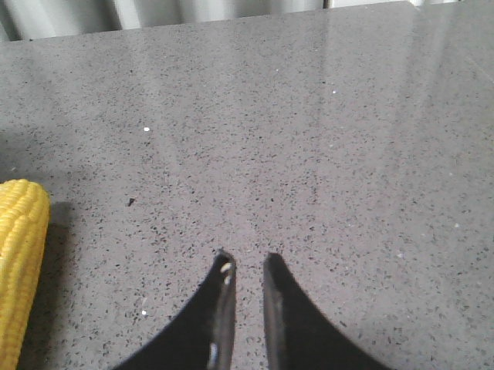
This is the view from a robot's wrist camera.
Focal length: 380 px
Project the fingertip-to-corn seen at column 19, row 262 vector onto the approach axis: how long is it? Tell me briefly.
About 91 millimetres along the axis.
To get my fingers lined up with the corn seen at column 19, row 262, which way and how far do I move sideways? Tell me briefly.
Probably 131 millimetres left.
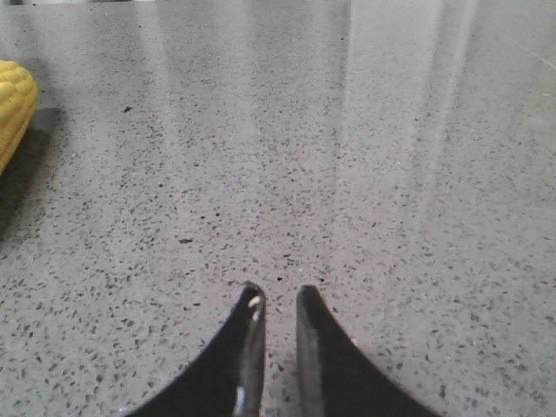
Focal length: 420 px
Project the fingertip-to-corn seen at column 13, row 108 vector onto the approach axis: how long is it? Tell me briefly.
About 145 millimetres along the axis.
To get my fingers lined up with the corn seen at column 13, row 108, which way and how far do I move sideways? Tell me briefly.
Probably 148 millimetres left.
